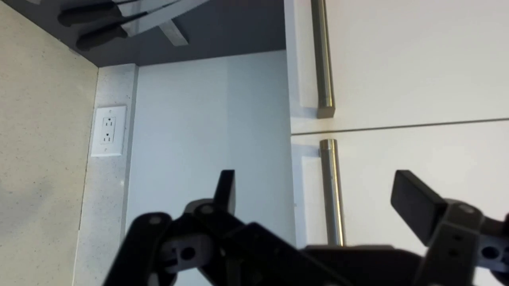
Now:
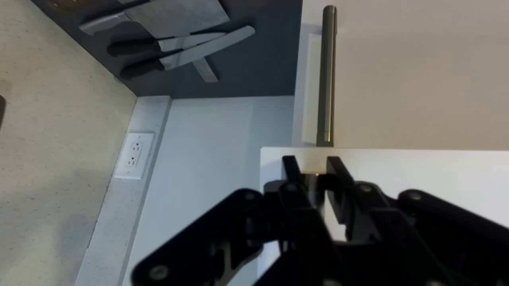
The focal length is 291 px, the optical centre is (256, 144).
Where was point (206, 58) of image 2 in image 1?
[173, 20]
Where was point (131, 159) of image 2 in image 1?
[106, 135]
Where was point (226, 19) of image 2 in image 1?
out of view
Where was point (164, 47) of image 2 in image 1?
[125, 11]
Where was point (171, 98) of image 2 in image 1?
[137, 66]
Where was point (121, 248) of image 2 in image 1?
[114, 226]
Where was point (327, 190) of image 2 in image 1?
moved
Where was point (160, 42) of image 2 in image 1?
[120, 6]
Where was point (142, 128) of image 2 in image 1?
[111, 102]
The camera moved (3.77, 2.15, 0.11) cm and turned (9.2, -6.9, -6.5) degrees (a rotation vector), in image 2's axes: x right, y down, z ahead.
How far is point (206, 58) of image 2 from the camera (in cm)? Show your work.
Same point in image 1: (173, 20)
Lens distortion: small
Without the rotation = (173, 20) rotated by (-9.2, 6.9, 6.5) degrees = (224, 68)
Disparity in x = 224 - 206 = 18 px
Pixels from centre = 224 - 256 = -32 px
Depth = (focal length * move right - pixels from centre * move ahead) / disparity = (291 * 3.77 - (-32) * 0.11) / 18 = (1097.07 - (-3.52)) / 18 = 1100.59 / 18 = 61.1 cm
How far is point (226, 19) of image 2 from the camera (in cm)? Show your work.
Same point in image 1: out of view, so can't triangulate
Estimated depth: about 49.7 cm
